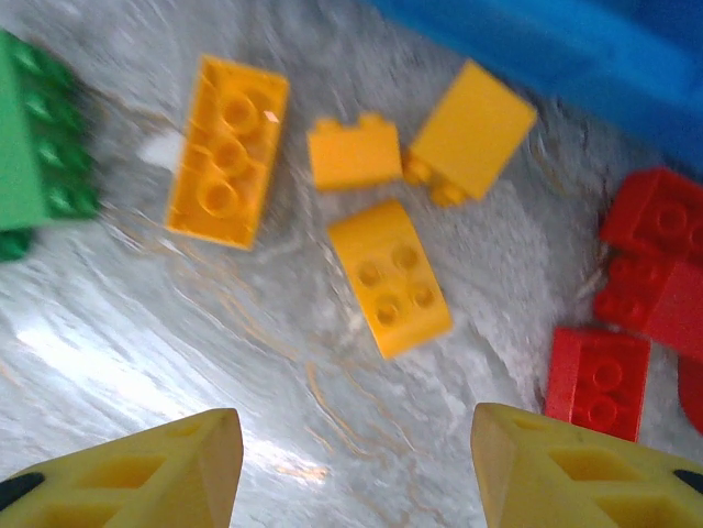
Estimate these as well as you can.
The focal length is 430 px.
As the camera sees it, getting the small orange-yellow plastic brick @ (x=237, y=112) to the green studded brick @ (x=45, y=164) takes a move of 6.3 centimetres to the left, 2.2 centimetres down and 1.2 centimetres back.
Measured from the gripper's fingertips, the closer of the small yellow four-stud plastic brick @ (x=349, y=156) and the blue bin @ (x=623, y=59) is the small yellow four-stud plastic brick.
